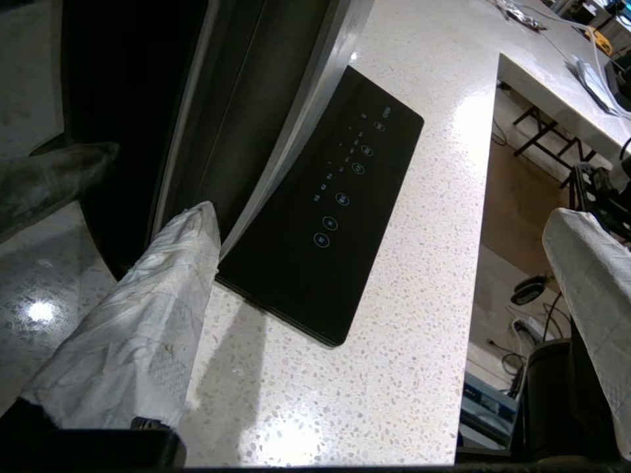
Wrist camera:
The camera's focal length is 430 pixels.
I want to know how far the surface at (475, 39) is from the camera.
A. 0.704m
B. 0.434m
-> A
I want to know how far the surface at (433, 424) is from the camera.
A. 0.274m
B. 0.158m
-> A
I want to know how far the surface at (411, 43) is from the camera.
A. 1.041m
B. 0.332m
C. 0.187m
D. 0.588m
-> D
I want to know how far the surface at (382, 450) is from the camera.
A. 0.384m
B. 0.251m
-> B
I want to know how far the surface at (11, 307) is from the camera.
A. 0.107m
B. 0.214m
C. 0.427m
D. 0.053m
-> B
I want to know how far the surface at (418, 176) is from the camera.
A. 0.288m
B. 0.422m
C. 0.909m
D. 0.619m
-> B
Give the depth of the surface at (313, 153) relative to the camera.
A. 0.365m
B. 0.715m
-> A
